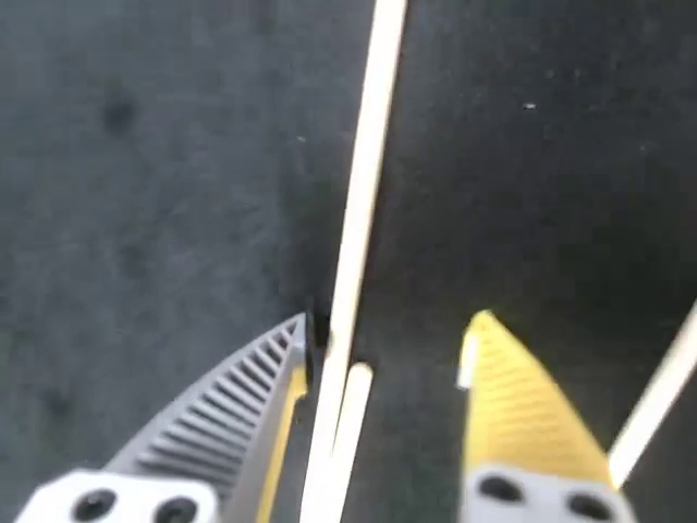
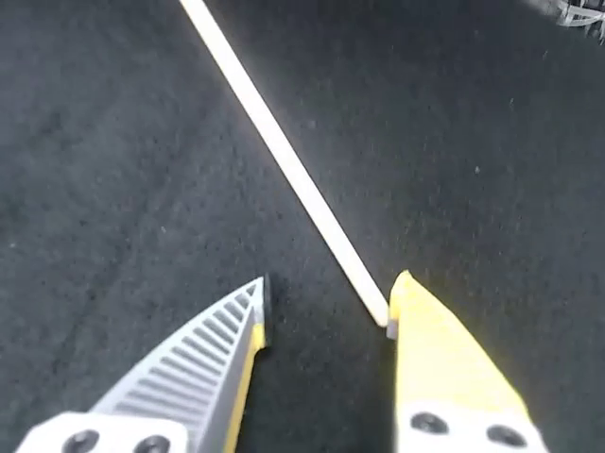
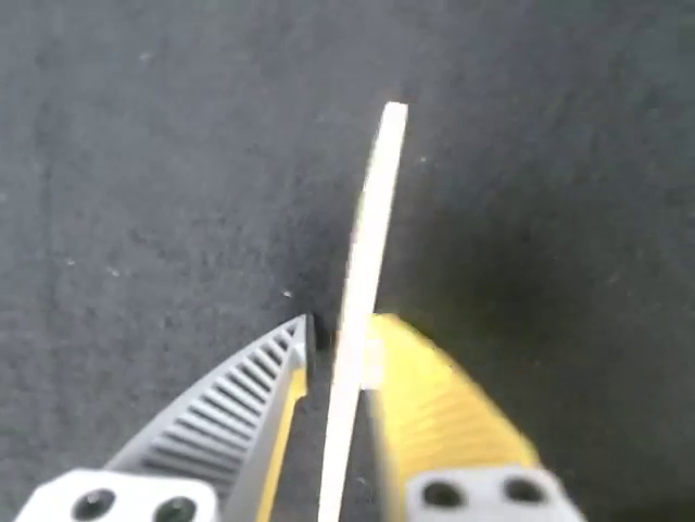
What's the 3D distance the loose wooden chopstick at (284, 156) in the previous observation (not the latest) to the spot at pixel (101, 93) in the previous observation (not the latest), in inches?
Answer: That's roughly 2.3 inches.
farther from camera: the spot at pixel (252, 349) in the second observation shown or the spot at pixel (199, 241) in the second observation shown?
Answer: The spot at pixel (199, 241) in the second observation shown, by depth.
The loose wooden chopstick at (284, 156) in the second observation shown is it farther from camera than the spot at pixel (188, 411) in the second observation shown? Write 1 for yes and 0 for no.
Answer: 1
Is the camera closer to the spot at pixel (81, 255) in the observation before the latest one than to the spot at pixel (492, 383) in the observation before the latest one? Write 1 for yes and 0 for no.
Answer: 0
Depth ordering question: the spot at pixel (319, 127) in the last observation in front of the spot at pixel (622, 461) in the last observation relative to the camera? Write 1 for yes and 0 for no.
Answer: 1
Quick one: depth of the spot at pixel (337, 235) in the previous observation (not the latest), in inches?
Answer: I'd say 5.5 inches.
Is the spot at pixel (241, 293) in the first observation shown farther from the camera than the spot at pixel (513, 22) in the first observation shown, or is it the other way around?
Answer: The more distant is the spot at pixel (241, 293) in the first observation shown.
